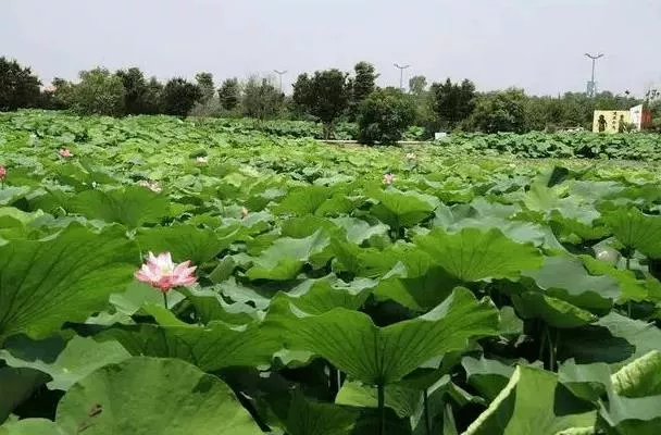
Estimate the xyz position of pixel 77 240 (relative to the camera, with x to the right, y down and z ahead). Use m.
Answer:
(-0.28, 0.03, 0.81)

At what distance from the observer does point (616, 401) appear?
0.70 metres

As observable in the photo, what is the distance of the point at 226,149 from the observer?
383 inches

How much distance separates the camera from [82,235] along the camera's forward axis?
0.81m

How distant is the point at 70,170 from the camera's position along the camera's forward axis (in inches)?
132

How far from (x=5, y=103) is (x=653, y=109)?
161 ft

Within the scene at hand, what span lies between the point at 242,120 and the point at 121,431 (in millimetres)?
33815

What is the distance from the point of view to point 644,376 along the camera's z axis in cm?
76

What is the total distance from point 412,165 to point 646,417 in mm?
6233

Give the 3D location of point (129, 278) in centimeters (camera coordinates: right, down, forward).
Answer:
(-24, 7, 88)

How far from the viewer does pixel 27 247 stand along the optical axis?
30.2 inches

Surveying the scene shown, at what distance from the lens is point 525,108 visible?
3744cm

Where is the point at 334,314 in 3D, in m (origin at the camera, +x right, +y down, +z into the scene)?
(0.00, 0.10, 0.75)

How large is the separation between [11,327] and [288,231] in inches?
37.1

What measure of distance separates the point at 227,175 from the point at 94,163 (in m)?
1.31

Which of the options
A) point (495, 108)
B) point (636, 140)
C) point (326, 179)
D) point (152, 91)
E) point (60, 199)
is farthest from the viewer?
point (152, 91)

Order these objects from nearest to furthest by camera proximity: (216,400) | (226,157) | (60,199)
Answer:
(216,400), (60,199), (226,157)

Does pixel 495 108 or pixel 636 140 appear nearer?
pixel 636 140

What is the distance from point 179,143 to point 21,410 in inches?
418

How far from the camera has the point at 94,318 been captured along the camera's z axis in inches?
40.0

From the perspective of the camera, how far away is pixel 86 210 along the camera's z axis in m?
2.03

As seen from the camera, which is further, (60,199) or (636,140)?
(636,140)

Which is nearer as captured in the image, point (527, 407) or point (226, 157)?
point (527, 407)
